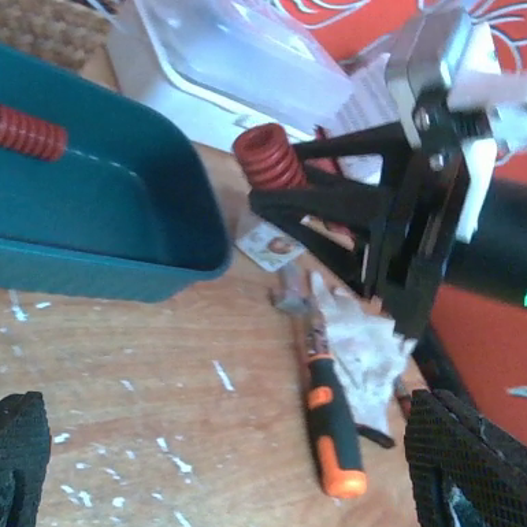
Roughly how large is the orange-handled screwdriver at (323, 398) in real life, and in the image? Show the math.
Real size ≈ 14.3 cm
Endpoints: (307, 335), (348, 497)
Size in the image = √((348 − 307)² + (497 − 335)²) = 167 px
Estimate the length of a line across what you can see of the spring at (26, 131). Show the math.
Real size ≈ 2.7 cm
Endpoints: (20, 152), (31, 117)
Size in the image = √((31 − 20)² + (152 − 117)²) = 37 px
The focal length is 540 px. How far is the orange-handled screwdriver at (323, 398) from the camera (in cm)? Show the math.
Depth = focal length × real size / size in the image = 540 × 14.3 / 167 = 46.2 cm
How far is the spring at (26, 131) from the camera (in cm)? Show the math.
Depth = focal length × real size / size in the image = 540 × 2.7 / 37 = 39.4 cm
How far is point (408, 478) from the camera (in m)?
0.531
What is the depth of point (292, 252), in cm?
53.9
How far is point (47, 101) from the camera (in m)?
0.397
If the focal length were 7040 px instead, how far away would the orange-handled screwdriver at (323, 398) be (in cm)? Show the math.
Depth = focal length × real size / size in the image = 7040 × 14.3 / 167 = 602.8 cm
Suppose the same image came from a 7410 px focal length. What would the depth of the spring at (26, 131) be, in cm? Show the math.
Depth = focal length × real size / size in the image = 7410 × 2.7 / 37 = 540.7 cm
